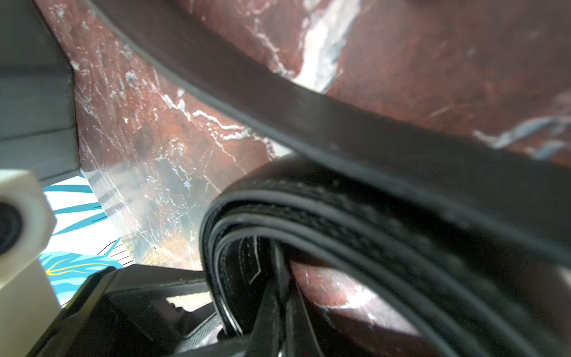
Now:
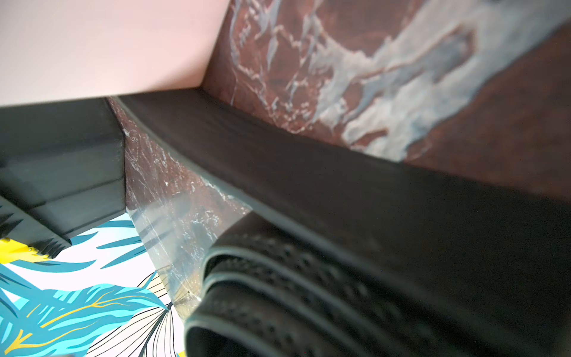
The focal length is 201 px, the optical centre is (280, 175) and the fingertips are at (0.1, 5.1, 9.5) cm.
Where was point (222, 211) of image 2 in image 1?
[188, 135]
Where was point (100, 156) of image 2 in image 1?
[42, 91]
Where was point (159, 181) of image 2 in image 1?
[117, 120]
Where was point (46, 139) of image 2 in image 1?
out of view
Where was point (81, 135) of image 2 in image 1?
[14, 59]
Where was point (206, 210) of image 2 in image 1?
[170, 140]
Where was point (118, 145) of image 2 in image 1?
[66, 81]
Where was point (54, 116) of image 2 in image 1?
out of view
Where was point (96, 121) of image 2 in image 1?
[36, 46]
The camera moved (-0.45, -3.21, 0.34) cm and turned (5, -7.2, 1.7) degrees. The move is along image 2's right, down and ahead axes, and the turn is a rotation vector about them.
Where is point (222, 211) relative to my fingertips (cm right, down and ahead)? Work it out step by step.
Match in image 1: (188, 135)
Lens distortion: small, but non-square pixels can throw off triangulation
Depth by eye: about 12.8 cm
Right of the camera = (x - centre x) * depth / focal length = (222 - 280) * 12.8 / 201 = -3.7 cm
Down from the camera = (y - centre y) * depth / focal length = (211 - 175) * 12.8 / 201 = 2.3 cm
From the fingertips = (right, down, depth) - fingertips = (-3.7, 2.3, 12.8) - (0.1, 5.1, 9.5) = (-3.8, -2.8, 3.3) cm
Is that point where the fingertips would close? no
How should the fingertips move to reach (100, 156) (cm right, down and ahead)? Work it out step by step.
Match in image 1: (42, 91)
Lens distortion: small, but non-square pixels can throw off triangulation
Depth by eye: about 23.4 cm
Right of the camera: about -21.1 cm
Down from the camera: about -2.1 cm
From the fingertips = (right, down, depth) - fingertips = (-21.1, -2.1, 23.4) - (0.1, 5.1, 9.5) = (-21.2, -7.2, 13.9) cm
Is that point where the fingertips would close? no
